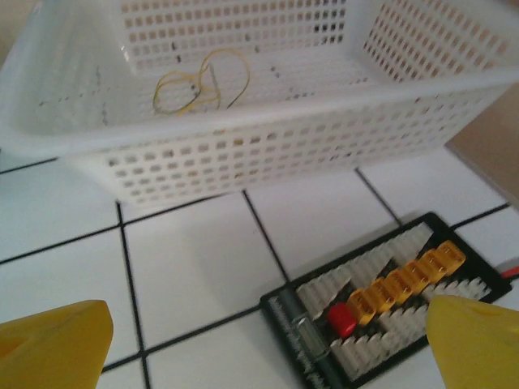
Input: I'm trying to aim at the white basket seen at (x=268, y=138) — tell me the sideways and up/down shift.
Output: Right by 3 mm, up by 18 mm.
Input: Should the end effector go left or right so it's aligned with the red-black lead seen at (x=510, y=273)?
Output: Right.
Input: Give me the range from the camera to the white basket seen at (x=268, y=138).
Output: 196 mm.
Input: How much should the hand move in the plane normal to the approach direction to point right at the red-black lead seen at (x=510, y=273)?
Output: Right by 166 mm, down by 68 mm.
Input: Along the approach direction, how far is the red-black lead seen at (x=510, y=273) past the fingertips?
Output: 100 mm.
